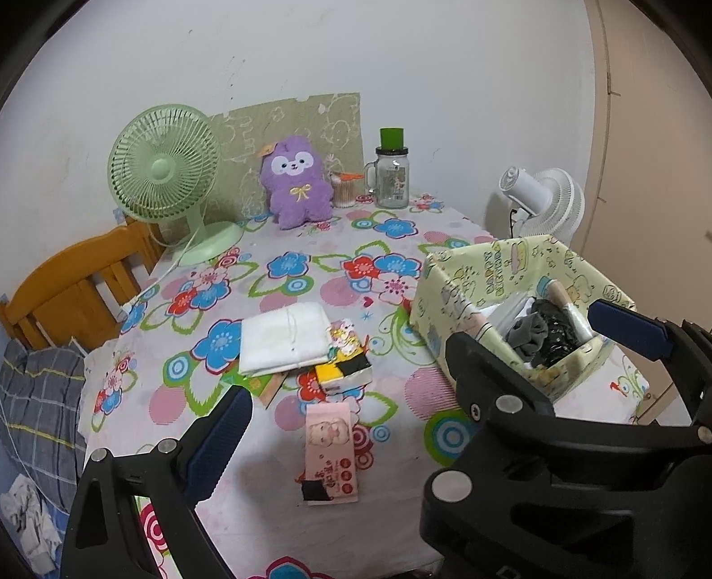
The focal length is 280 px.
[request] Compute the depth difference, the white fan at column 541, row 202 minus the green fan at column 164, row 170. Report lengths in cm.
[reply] 32.5 centimeters
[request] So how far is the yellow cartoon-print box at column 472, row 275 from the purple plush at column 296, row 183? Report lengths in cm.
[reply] 42.1 centimeters
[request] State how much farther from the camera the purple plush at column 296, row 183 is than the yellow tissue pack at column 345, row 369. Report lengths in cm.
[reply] 29.7 centimeters
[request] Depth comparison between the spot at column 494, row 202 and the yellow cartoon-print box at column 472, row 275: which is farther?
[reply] the spot at column 494, row 202
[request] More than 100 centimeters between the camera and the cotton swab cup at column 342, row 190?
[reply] no
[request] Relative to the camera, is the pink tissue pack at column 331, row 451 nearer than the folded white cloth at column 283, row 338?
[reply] yes
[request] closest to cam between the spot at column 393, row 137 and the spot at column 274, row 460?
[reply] the spot at column 274, row 460
